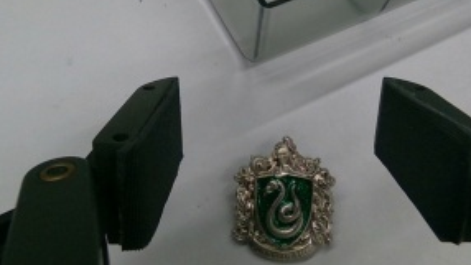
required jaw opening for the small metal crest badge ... 32 mm
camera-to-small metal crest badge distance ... 117 mm
